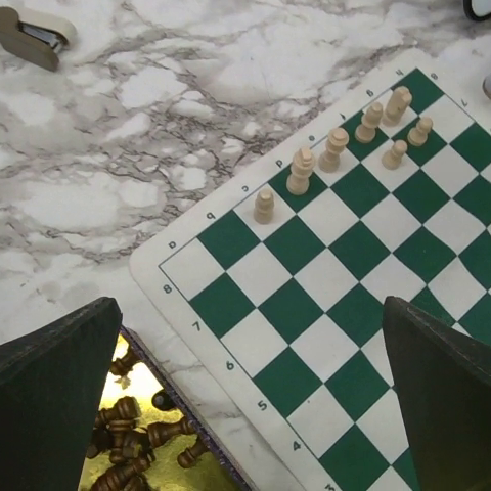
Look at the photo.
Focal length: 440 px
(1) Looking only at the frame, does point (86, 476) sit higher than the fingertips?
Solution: no
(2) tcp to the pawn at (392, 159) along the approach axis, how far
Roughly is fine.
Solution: 8 inches
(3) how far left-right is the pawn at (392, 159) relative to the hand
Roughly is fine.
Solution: 4 inches to the right
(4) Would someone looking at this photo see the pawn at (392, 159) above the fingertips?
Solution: yes
